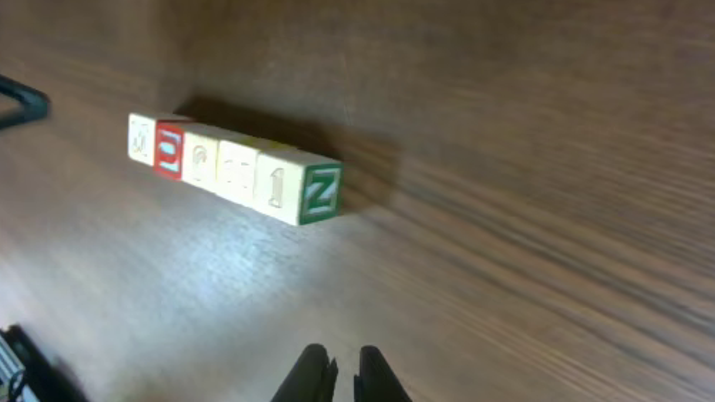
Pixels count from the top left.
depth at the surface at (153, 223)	34.3 centimetres.
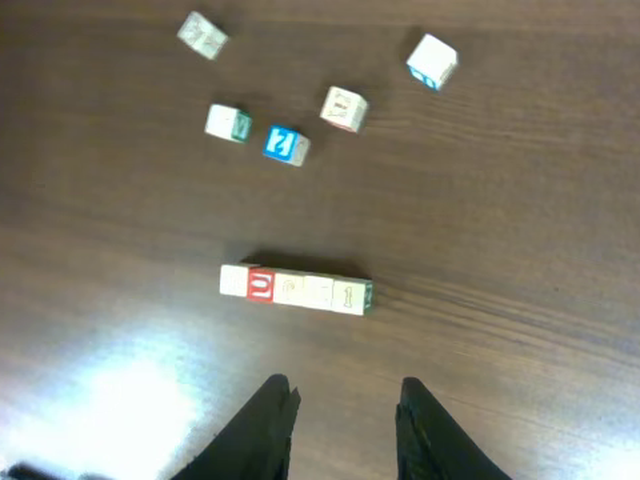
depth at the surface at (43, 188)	57.2 centimetres.
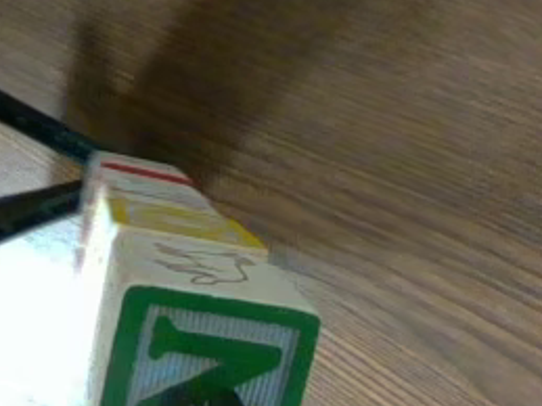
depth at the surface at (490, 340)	19.7 centimetres.
